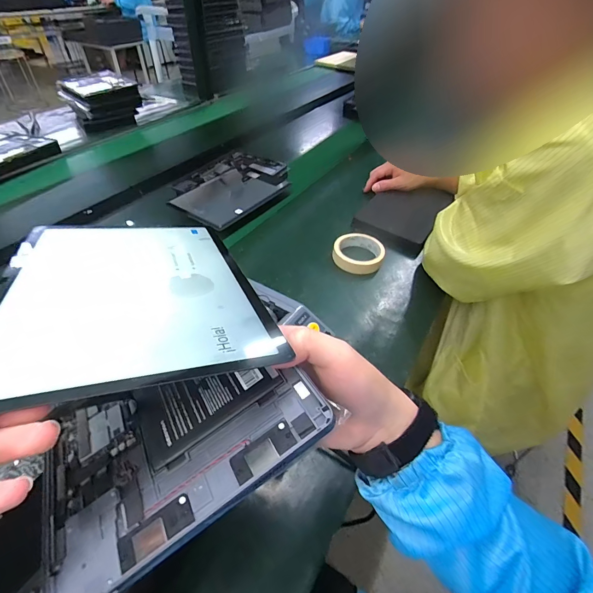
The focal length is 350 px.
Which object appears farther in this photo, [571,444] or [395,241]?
[571,444]

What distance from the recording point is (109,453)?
22.1cm

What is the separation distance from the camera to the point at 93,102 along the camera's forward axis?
105.0 cm

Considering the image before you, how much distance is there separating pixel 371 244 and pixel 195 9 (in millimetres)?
1061

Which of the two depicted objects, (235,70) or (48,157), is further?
(235,70)

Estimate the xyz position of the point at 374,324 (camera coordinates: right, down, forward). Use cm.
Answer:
(12.9, 4.7, 58.6)

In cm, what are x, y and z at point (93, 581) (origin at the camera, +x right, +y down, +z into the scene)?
(-10.0, 14.0, 17.3)

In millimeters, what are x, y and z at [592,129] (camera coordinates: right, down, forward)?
(305, -172, 362)

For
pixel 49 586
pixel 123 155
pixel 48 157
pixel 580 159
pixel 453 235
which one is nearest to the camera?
pixel 49 586

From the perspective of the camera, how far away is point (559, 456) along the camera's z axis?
1.114 meters

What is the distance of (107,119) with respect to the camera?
3.607 feet

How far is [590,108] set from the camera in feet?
1.290

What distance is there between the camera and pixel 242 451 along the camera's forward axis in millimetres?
196

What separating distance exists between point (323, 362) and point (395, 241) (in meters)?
0.561

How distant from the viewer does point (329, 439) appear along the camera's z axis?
0.252m

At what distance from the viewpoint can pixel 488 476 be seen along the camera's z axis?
0.268 metres

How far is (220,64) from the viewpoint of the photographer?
5.029ft

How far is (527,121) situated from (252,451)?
0.623m

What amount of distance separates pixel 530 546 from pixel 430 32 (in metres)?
0.856

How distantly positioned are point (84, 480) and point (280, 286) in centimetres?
44.0

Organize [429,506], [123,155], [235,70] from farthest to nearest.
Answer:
[235,70] > [123,155] > [429,506]

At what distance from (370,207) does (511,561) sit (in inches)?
28.18

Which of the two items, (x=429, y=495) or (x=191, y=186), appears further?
(x=191, y=186)
